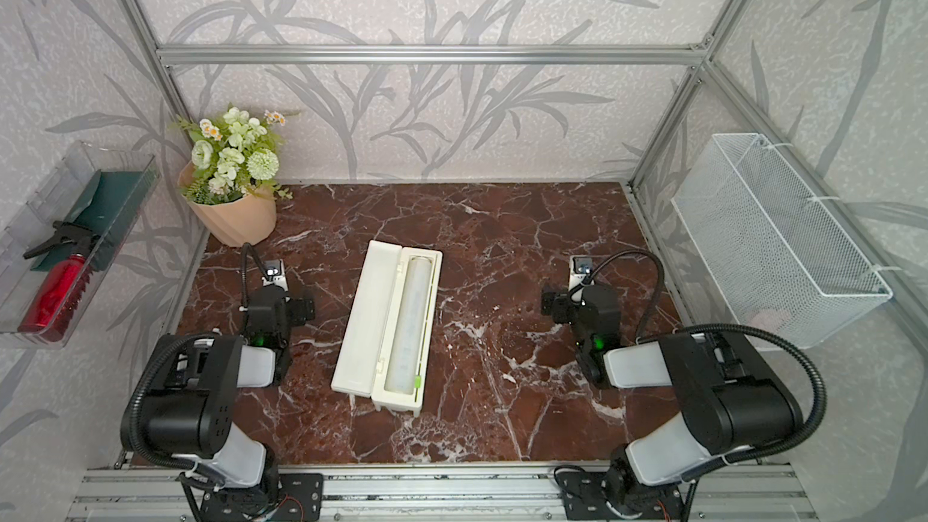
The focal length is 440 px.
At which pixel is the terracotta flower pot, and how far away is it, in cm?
(253, 216), 96.0 cm
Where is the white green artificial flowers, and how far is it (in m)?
(251, 144), 0.884 m
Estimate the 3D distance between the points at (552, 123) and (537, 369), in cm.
61.1
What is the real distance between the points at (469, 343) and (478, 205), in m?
0.397
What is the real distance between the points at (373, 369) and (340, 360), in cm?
6.4
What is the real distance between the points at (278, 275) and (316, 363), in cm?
21.0
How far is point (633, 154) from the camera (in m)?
1.205
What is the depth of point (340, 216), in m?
1.160
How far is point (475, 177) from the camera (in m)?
1.267
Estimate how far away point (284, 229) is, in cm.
113.7
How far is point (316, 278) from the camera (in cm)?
105.9
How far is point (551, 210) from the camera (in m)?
1.172
